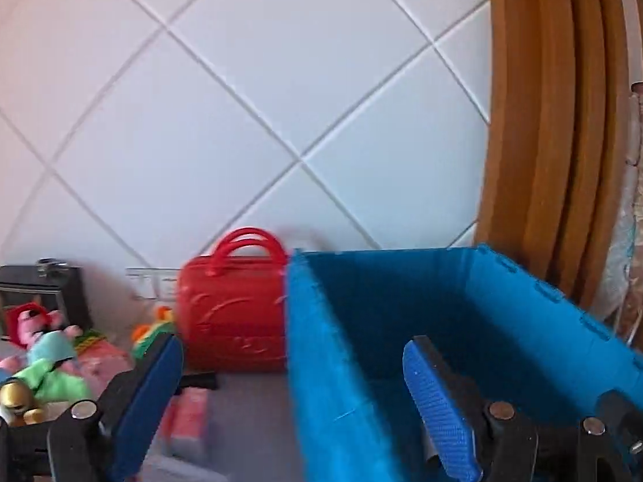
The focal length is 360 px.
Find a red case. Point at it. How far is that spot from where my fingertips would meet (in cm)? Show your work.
Where the fingertips would meet: at (289, 337), depth ≈ 13.1 cm
Red case: at (231, 297), depth ≈ 65.1 cm
Forward = object depth − fingertip depth = 65.1 − 13.1 = 52.0 cm
Right of the fingertips ≈ -10.8 cm
Down from the fingertips ≈ 6.4 cm
Total distance = √(forward² + right² + down²) = √(52.0² + (-10.8)² + 6.4²) = 53.5 cm
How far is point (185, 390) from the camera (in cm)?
54.7
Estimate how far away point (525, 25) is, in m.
0.551
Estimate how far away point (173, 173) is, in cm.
72.9
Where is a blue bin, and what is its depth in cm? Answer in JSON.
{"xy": [500, 326], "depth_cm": 56.1}
